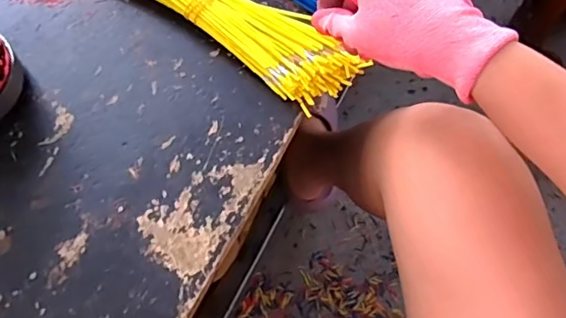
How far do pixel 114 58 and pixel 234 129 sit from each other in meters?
0.122

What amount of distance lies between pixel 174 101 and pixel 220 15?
8.1cm

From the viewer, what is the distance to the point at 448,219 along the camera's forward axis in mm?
373

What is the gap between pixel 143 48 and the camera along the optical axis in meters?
0.433

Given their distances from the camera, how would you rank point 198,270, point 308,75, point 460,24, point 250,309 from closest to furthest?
1. point 460,24
2. point 198,270
3. point 308,75
4. point 250,309

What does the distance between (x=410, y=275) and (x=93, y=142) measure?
267mm

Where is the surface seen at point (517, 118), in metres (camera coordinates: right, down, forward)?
(0.136, -0.025, 0.302)

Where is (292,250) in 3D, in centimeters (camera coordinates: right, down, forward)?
(1.5, 15.7, 93.8)

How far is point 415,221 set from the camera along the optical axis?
1.277 feet

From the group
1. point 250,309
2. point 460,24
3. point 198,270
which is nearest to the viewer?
point 460,24

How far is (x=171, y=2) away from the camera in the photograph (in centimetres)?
42.4

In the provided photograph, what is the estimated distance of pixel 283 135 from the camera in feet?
1.341

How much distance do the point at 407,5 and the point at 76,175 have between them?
0.877 ft

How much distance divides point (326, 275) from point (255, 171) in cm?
57.3

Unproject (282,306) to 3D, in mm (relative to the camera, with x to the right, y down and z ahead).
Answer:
(-2, 244, 906)

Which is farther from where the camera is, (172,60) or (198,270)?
(172,60)

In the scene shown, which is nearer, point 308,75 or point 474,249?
point 474,249

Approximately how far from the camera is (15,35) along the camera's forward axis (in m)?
0.432

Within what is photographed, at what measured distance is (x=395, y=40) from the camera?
31.9 cm

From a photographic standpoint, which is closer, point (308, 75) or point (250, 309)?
point (308, 75)

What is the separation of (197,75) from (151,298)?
0.580 ft

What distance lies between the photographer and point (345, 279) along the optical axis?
0.923 meters

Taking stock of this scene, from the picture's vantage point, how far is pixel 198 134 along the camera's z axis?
40.5 cm
